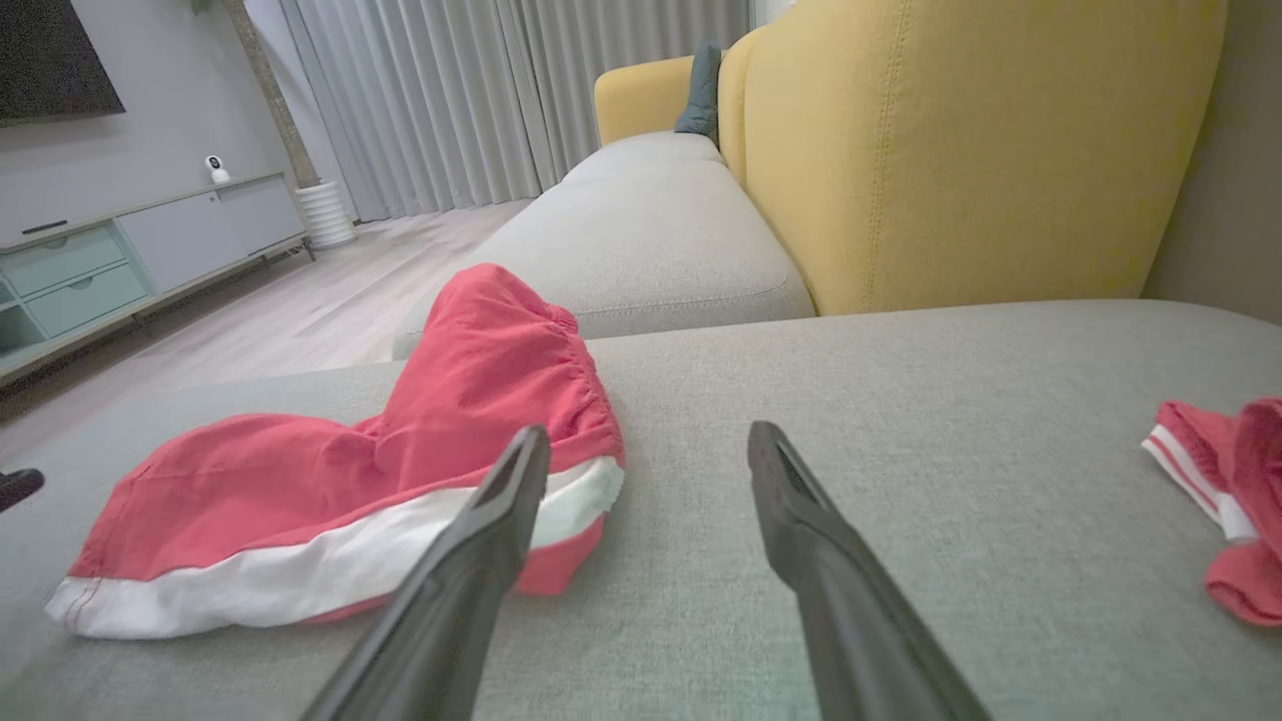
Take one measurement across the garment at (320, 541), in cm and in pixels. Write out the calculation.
Actual size ~ 22.3 cm
Opposite edges: (157, 637), (598, 380)
Size in pixels = sqrt((598 - 157)**2 + (637 - 380)**2) = 510 px
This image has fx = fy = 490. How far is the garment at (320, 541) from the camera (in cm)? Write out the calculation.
Depth = focal length * actual size / size in pixels = 490 * 22.3 / 510 = 21.4 cm
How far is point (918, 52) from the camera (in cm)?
39.7
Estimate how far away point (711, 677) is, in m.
0.16
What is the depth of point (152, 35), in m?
2.19
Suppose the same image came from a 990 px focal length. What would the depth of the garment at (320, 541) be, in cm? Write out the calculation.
Depth = focal length * actual size / size in pixels = 990 * 22.3 / 510 = 43.3 cm
